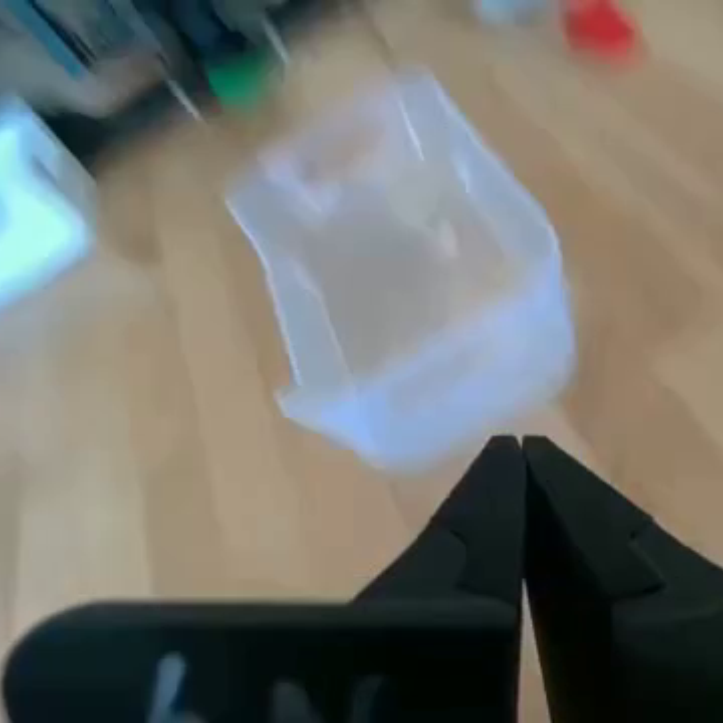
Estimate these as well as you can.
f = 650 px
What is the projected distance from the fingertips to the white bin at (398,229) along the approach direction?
Roughly 32.2 cm.

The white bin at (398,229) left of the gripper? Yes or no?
Yes.

